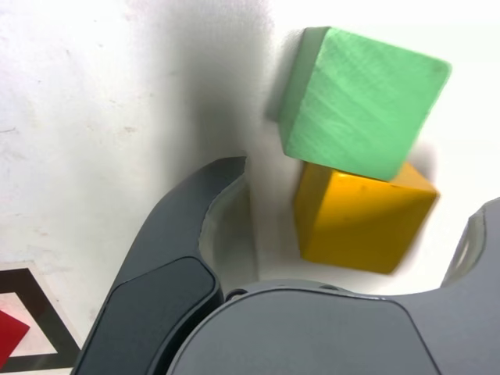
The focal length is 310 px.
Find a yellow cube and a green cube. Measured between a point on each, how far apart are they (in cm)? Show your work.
Yellow cube: at (356, 222), depth ≈ 11.5 cm
Green cube: at (362, 94), depth ≈ 9.4 cm
Gap in the image plane ≈ 4.2 cm
Depth gap = 11.5 - 9.4 = 2.1 cm
Total distance = sqrt(gap in the image plane^2 + depth gap^2) = sqrt(4.2^2 + 2.1^2) = 4.7 cm
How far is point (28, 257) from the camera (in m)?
0.177
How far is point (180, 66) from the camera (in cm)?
12.7
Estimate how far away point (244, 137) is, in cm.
14.1
